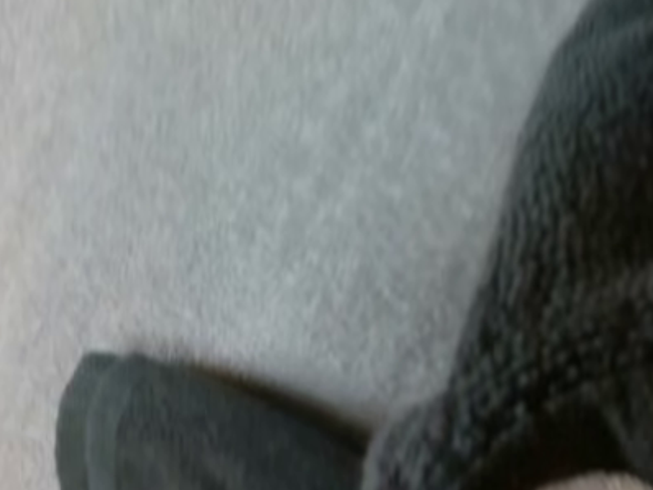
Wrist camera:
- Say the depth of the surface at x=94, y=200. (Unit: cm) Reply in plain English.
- Measured from the camera, the surface at x=94, y=200 is 44.7cm away.
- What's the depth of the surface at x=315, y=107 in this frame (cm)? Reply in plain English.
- Looking through the camera, the surface at x=315, y=107 is about 38.4cm away.
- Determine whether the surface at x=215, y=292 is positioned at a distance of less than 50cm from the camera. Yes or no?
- yes
